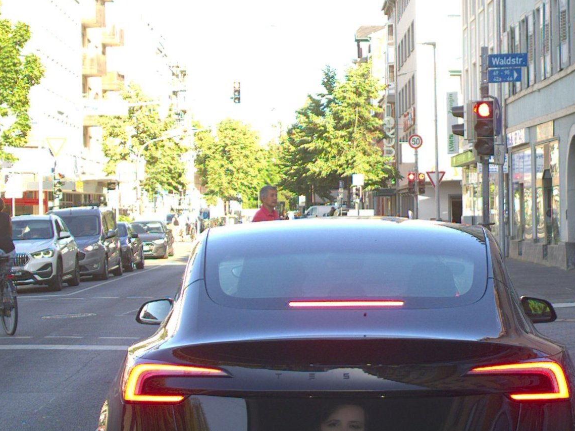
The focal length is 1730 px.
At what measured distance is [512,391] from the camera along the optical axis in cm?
569

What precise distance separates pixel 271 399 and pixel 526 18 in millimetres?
48490

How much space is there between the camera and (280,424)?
5.69m

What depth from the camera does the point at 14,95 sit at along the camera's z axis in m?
53.7

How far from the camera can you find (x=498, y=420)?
5711 mm

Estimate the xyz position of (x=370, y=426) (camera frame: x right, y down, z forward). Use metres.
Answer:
(0.28, 0.70, 5.75)

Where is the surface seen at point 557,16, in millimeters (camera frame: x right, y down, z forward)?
(7226, -5296, 46212)

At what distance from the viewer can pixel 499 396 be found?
5649mm

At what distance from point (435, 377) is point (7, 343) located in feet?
47.4

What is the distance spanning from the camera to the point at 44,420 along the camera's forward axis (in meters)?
12.6

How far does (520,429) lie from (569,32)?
4014 cm

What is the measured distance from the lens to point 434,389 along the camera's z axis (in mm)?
5642

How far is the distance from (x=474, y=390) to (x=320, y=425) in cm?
53

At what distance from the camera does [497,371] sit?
574 centimetres

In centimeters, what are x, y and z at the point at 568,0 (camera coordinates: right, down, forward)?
(731, -557, 4482)

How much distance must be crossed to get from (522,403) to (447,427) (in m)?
0.29

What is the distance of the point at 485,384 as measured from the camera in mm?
5687
